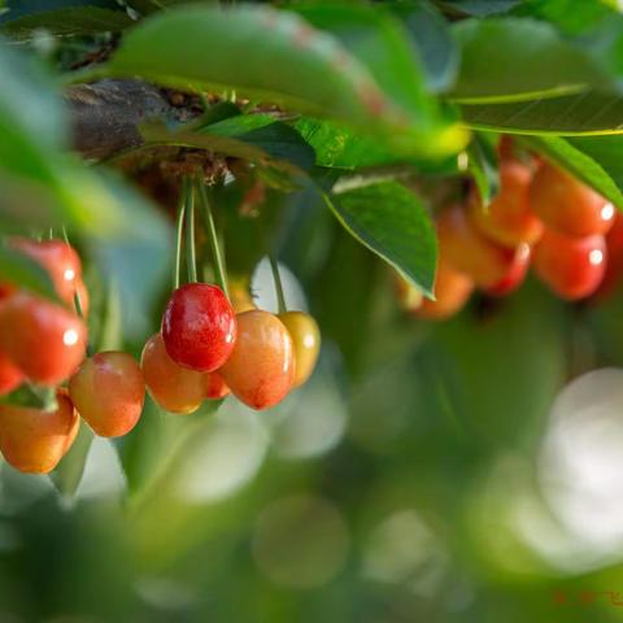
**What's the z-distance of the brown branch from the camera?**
Around 48.5 cm

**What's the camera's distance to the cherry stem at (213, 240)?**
Around 51.8 cm

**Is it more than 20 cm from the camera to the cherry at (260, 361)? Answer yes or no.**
Yes

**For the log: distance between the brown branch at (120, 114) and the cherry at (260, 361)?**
Around 6.5 cm

